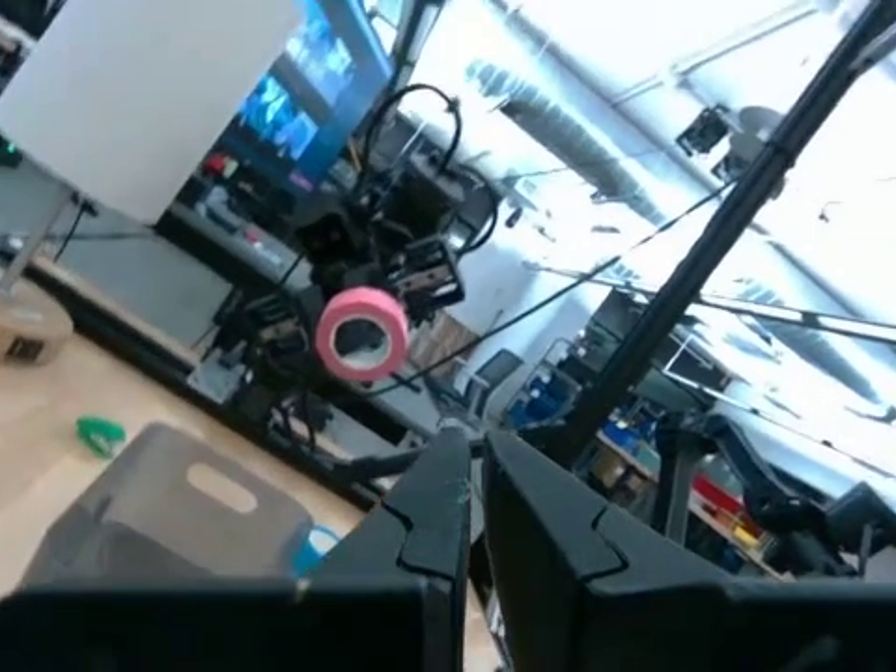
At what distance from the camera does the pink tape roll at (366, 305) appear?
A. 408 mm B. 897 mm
A.
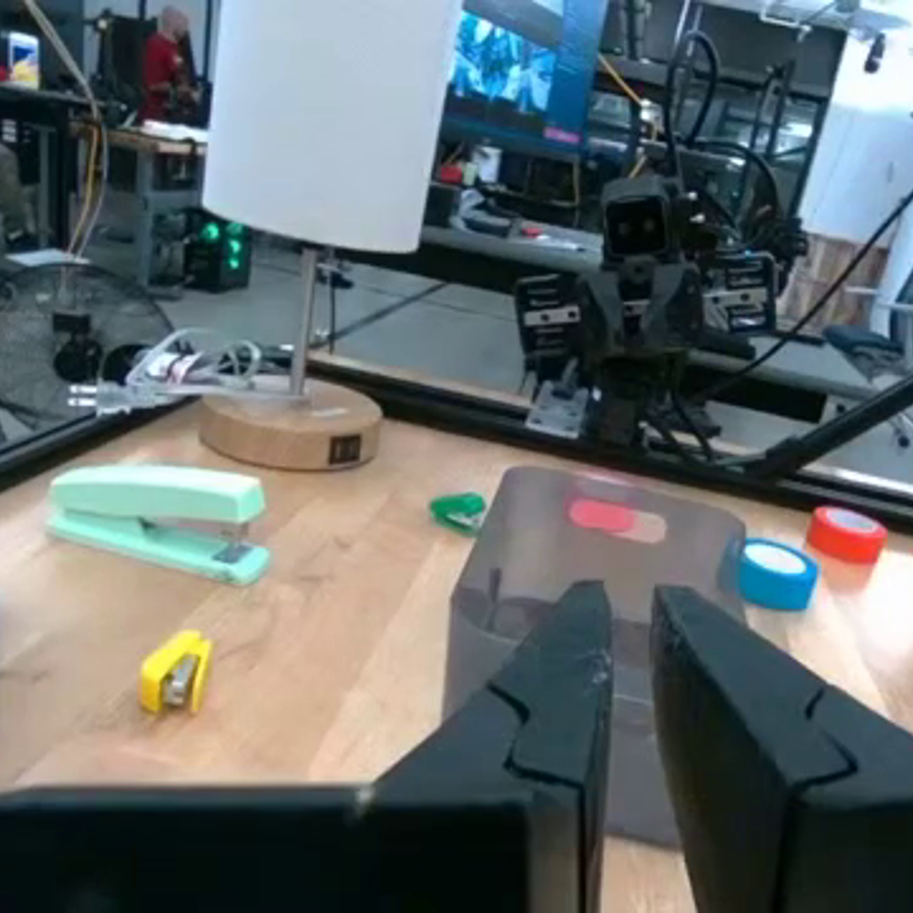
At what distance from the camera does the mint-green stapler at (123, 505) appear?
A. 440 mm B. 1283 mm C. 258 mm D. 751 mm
A.
